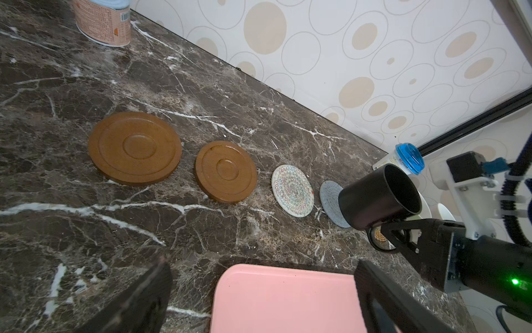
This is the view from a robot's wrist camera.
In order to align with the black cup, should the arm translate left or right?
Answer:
right
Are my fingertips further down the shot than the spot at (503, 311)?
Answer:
no
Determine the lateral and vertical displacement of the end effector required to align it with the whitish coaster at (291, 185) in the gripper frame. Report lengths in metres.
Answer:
right: 0.056 metres and down: 0.115 metres
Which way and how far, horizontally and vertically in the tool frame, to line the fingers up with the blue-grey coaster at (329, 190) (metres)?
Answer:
right: 0.157 metres and down: 0.156 metres
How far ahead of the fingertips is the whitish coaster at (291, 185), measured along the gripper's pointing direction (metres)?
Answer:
about 0.260 metres
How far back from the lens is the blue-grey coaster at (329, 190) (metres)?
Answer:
about 0.439 metres
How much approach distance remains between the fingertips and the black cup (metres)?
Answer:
about 0.167 metres
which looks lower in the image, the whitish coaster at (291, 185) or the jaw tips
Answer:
the jaw tips
